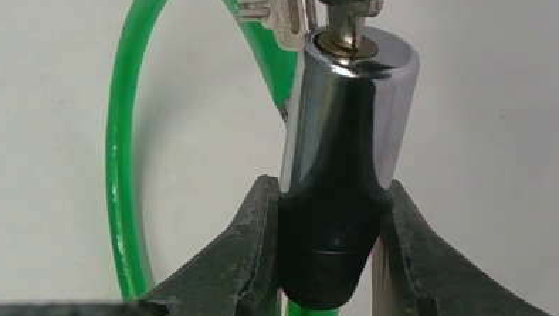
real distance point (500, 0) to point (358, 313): 9.5in
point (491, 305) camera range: 3.0in
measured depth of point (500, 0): 16.6in
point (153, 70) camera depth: 13.5in
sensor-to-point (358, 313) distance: 13.8in
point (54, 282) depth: 12.3in
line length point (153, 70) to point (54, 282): 4.7in
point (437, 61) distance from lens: 15.6in
